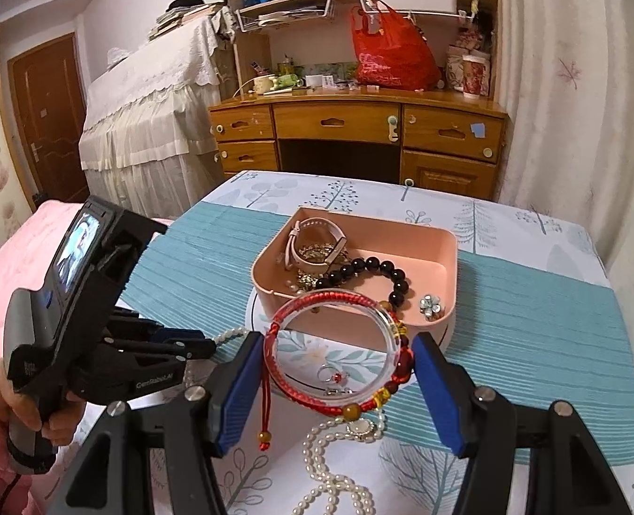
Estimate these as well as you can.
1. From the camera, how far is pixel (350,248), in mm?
336
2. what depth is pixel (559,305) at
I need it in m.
0.226
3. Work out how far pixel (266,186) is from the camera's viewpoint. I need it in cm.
50.1
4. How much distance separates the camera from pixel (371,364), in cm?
22.2
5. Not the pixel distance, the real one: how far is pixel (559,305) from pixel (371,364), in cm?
22.0
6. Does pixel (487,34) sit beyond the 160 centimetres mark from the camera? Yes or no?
No.
